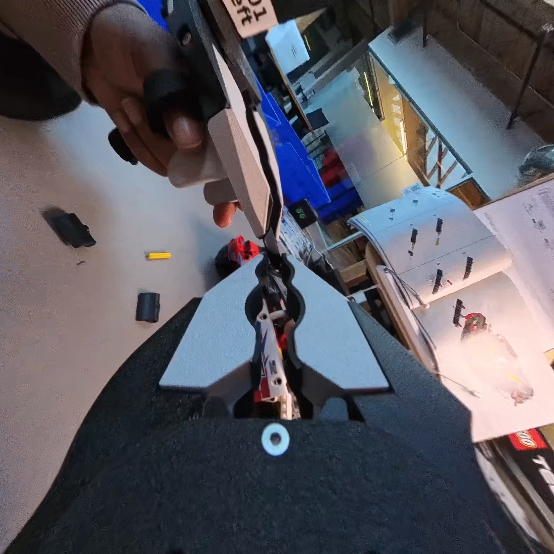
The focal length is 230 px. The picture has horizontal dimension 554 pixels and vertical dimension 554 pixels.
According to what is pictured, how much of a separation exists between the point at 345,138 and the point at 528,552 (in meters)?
5.818

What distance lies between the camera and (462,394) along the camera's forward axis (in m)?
0.407

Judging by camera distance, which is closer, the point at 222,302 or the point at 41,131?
the point at 222,302

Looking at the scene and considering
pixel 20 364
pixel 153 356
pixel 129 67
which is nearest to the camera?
pixel 153 356

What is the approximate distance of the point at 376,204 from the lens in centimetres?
423.5

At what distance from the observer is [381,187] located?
4.248m

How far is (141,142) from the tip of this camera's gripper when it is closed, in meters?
0.129

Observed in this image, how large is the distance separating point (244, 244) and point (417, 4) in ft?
22.661

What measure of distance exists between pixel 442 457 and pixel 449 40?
20.849ft

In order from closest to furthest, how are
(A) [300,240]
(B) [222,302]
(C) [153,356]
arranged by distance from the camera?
(C) [153,356]
(B) [222,302]
(A) [300,240]

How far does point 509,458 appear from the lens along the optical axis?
38.3 centimetres

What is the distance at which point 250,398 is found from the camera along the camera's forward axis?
22.5cm

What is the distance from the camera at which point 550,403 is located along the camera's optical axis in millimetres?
390

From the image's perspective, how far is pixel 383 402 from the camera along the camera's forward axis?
0.060m

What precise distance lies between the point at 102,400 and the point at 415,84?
595.0cm

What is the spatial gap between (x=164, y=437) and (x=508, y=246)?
62.6cm

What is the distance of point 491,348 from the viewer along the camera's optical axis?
0.405m

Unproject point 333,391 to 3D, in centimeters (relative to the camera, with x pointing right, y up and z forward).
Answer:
(1.6, -3.2, 6.5)

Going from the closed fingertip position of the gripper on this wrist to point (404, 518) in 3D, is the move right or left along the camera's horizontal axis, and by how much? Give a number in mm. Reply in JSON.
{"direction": "right", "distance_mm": 22}

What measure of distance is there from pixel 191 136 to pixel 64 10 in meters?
0.115

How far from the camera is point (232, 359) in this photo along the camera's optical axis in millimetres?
71

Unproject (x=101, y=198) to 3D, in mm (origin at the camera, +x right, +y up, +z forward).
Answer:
(-149, 67, 198)

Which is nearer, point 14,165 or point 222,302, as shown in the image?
point 222,302

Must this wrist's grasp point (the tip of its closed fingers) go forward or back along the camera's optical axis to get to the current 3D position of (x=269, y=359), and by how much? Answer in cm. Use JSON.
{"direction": "forward", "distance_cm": 7.5}

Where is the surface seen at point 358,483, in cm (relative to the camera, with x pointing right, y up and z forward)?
(1.5, -3.9, 4.4)

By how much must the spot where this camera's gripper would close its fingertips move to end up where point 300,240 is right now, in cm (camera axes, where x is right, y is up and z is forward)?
(6.5, 8.6, 48.1)

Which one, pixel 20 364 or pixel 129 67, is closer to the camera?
pixel 20 364
